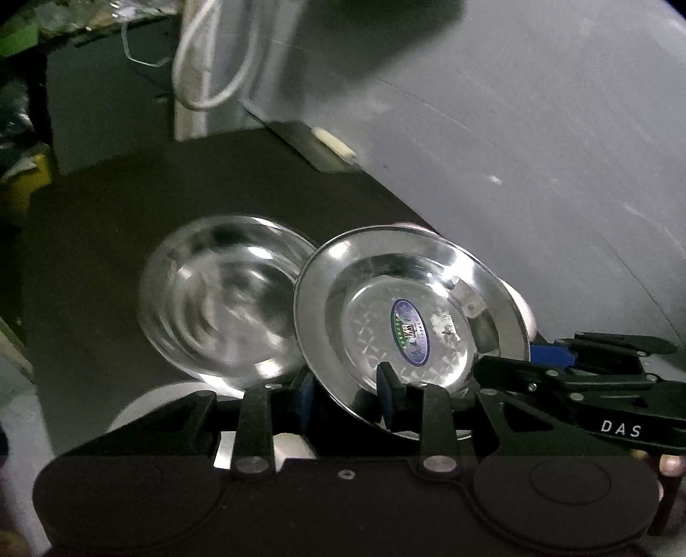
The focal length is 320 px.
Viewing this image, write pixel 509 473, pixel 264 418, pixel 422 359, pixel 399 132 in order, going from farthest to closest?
1. pixel 399 132
2. pixel 422 359
3. pixel 264 418
4. pixel 509 473

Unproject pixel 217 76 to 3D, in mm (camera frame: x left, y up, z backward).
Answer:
(287, 486, -541)

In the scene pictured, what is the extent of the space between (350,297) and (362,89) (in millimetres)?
371

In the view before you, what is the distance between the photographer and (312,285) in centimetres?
20.5

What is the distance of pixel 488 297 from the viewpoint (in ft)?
0.763

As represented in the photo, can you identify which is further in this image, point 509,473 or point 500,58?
point 500,58

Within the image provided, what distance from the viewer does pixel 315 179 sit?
429 millimetres

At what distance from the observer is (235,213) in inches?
13.53

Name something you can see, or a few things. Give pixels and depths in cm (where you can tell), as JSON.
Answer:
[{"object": "dark bench", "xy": [128, 214], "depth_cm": 29.7}, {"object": "clear glass bowl", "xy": [223, 295]}, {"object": "steel plate", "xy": [428, 266], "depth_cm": 24.5}]

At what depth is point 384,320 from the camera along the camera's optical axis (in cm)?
21.7

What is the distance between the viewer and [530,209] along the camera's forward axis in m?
0.327

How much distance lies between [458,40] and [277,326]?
0.390 m

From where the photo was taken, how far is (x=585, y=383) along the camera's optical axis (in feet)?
0.372

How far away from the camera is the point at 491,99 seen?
0.976 ft

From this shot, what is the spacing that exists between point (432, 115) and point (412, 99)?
0.130 ft

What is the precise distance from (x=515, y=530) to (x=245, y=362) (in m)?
0.213

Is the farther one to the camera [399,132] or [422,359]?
[399,132]

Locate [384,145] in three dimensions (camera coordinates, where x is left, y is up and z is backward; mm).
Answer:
(-53, 225, -436)
